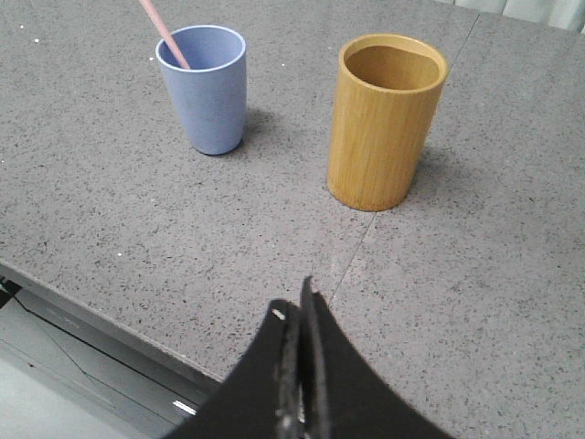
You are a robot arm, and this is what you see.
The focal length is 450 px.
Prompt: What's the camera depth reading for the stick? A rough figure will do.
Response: ~40 cm

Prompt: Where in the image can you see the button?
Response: not visible

